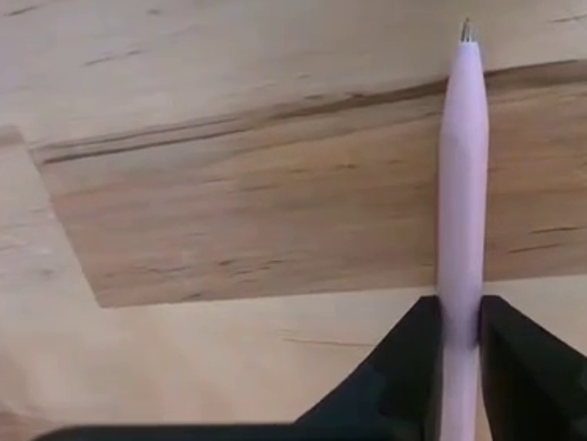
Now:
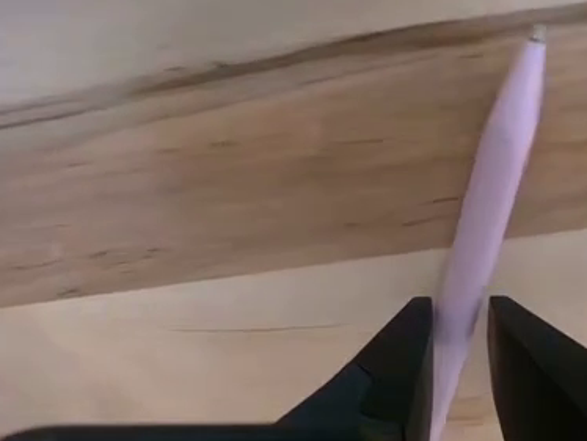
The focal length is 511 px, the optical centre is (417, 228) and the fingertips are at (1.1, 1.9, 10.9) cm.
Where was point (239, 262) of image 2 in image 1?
[348, 278]
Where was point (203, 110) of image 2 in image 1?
[332, 135]
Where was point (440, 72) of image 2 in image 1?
[558, 109]
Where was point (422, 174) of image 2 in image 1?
[531, 205]
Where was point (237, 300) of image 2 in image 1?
[342, 314]
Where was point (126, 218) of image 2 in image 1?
[253, 231]
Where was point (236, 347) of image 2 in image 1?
[326, 358]
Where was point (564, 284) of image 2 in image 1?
out of view
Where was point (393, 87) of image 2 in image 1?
[511, 120]
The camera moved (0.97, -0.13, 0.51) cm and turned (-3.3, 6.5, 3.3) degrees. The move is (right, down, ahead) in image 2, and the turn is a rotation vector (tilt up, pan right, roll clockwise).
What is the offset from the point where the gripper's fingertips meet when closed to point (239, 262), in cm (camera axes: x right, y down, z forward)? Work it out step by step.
In image 1: (348, 278)
Lens distortion: small
With the camera's turn undone = (348, 278) rotated by (3.3, -6.5, -3.3) degrees = (290, 255)
Shift in x = 290 - 239 = 51 px
Pixels from centre = 290 - 417 = -127 px
Depth = (focal length * move right - pixels from centre * move ahead) / shift = (511 * 0.97 - (-127) * 0.51) / 51 = (495.67 - (-64.77)) / 51 = 560.44 / 51 = 11.0 cm
Right of the camera = (x - centre x) * depth / focal length = (239 - 417) * 11.0 / 511 = -3.8 cm
Down from the camera = (y - centre y) * depth / focal length = (262 - 228) * 11.0 / 511 = 0.7 cm
From the fingertips = (right, down, depth) - fingertips = (-3.8, 0.7, 11.0) - (1.1, 1.9, 10.9) = (-4.9, -1.2, 0.1) cm
Between the fingers? maybe
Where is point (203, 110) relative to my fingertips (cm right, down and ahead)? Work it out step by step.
In image 1: (332, 135)
Lens distortion: small
With the camera's turn undone = (332, 135) rotated by (3.3, -6.5, -3.3) degrees = (263, 108)
Shift in x = 263 - 203 = 60 px
Pixels from centre = 263 - 417 = -154 px
Depth = (focal length * move right - pixels from centre * move ahead) / shift = (511 * 0.97 - (-154) * 0.51) / 60 = (495.67 - (-78.54)) / 60 = 574.21 / 60 = 9.6 cm
Right of the camera = (x - centre x) * depth / focal length = (203 - 417) * 9.6 / 511 = -4.0 cm
Down from the camera = (y - centre y) * depth / focal length = (110 - 228) * 9.6 / 511 = -2.2 cm
From the fingertips = (right, down, depth) - fingertips = (-4.0, -2.2, 9.6) - (1.1, 1.9, 10.9) = (-5.1, -4.1, -1.3) cm
Between the fingers? no
